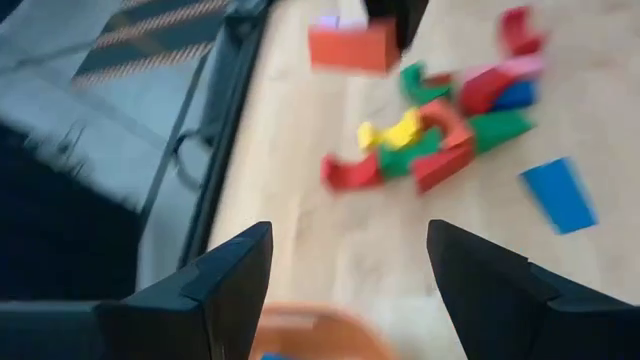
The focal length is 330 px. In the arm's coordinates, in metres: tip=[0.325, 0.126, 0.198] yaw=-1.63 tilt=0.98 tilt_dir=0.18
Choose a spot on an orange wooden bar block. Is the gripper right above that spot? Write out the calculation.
Orange wooden bar block: pixel (358, 49)
Going straight down, the gripper lands at: (417, 333)
Gap right in the image ≈ 0.003 m
Gap up in the image ≈ 0.147 m
Image right, in the arm's axes = (cos(yaw), sin(yaw)) = (cos(-1.63), sin(-1.63)) = (-0.059, -0.998)
Image up, in the arm's axes = (-sin(yaw), cos(yaw)) = (0.998, -0.059)
Move = gap right × image right + gap up × image up = 0.003 × (-0.059, -0.998) + 0.147 × (0.998, -0.059) = (0.147, -0.012) m
Target = tip + move = (0.325, 0.126) + (0.147, -0.012) = (0.472, 0.114) m
Distance to move = √(0.147² + (-0.012)²) = 0.147 m
Lined up (within 0.02 m)? 0.147 ≥ 0.02, so no
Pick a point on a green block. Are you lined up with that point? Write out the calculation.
Green block: pixel (421, 94)
Going straight down, the gripper lands at: (417, 333)
Gap right in the image ≈ 0.043 m
Gap up in the image ≈ 0.230 m
Image right, in the arm's axes = (cos(yaw), sin(yaw)) = (cos(-1.63), sin(-1.63)) = (-0.059, -0.998)
Image up, in the arm's axes = (-sin(yaw), cos(yaw)) = (0.998, -0.059)
Move = gap right × image right + gap up × image up = 0.043 × (-0.059, -0.998) + 0.230 × (0.998, -0.059) = (0.227, -0.056) m
Target = tip + move = (0.325, 0.126) + (0.227, -0.056) = (0.552, 0.070) m
Distance to move = √(0.227² + (-0.056)²) = 0.234 m
Lined up (within 0.02 m)? 0.234 ≥ 0.02, so no
